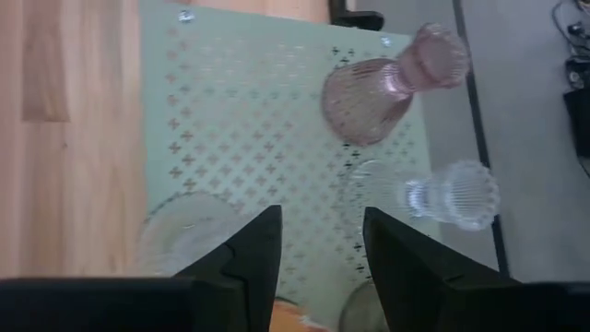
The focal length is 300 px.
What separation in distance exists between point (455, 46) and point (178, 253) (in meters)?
0.21

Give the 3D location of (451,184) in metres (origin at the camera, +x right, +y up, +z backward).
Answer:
(0.081, -0.009, -0.154)

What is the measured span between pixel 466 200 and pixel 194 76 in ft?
0.61

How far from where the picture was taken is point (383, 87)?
19.3 centimetres

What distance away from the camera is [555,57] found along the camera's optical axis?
1535 millimetres

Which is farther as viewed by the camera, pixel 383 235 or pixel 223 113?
pixel 223 113

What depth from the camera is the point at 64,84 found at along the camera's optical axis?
12.40 inches

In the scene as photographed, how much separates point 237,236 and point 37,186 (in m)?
0.32

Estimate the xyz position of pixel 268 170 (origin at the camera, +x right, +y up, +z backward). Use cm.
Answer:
(-1.8, -0.2, -20.9)

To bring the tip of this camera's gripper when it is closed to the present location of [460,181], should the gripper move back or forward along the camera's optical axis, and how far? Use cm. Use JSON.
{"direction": "forward", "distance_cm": 4.5}

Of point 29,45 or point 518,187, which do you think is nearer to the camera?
point 29,45

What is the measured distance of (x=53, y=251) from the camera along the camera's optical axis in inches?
11.34

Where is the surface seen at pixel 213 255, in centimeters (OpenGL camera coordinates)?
(-1.9, -2.0, -6.8)

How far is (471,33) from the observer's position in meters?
1.48

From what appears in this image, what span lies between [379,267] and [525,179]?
5.560 ft

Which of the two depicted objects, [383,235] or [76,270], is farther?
[76,270]

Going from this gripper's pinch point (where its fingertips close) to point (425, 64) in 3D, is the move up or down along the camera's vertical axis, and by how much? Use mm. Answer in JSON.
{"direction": "up", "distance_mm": 77}

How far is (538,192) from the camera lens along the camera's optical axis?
4.605ft

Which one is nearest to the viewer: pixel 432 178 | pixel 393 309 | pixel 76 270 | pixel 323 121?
pixel 393 309

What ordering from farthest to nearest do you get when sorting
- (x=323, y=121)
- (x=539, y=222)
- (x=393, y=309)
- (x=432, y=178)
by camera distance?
(x=539, y=222), (x=323, y=121), (x=432, y=178), (x=393, y=309)

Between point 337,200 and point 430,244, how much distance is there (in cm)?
13.6

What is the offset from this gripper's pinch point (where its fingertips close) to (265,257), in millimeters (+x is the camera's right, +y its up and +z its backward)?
(-18, -4, 34)

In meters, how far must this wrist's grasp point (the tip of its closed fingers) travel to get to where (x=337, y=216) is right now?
0.10

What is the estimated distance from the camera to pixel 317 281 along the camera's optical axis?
7.47 inches

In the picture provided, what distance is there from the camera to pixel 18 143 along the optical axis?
29.3 centimetres

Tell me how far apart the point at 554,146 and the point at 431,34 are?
1772mm

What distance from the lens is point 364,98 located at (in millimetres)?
203
